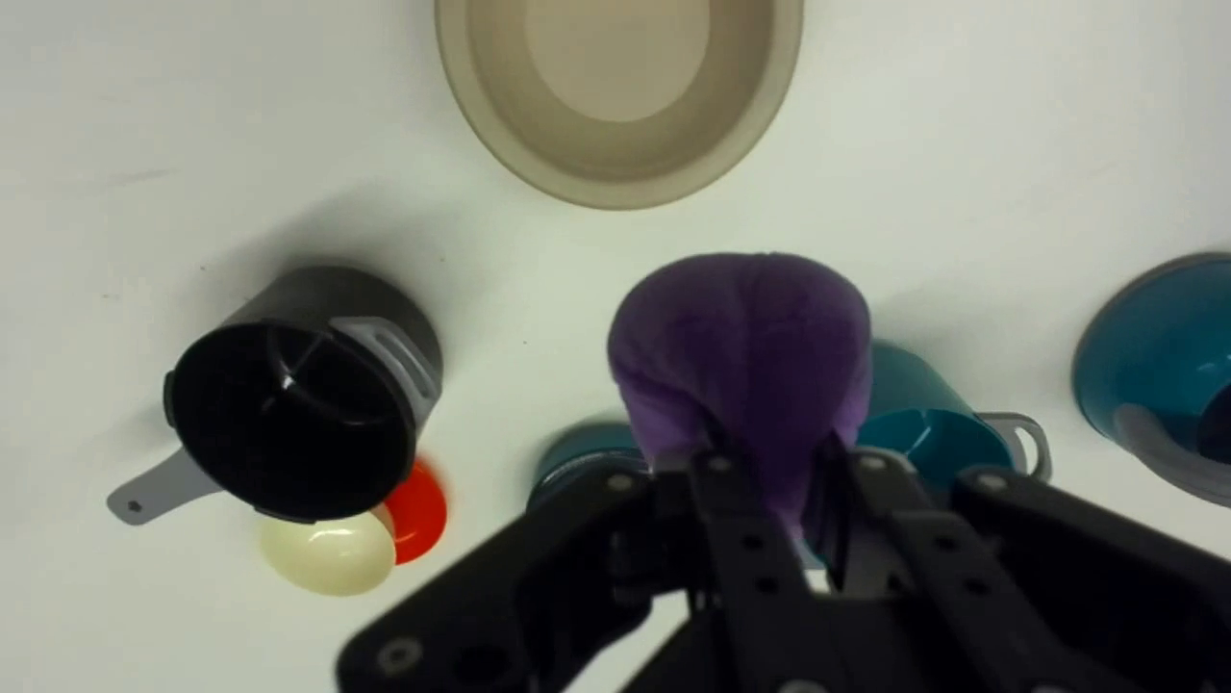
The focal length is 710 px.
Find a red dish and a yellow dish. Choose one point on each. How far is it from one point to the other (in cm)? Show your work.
Red dish: pixel (421, 510), depth ≈ 44.9 cm
Yellow dish: pixel (330, 556), depth ≈ 43.6 cm
Offset across the image ≈ 5.8 cm
Depth offset = 44.9 - 43.6 = 1.3 cm
Distance = √(offset across the image² + depth offset²) = √(5.8² + 1.3²) = 5.9 cm
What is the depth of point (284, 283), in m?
0.366
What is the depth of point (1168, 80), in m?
0.353
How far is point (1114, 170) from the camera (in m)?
0.374
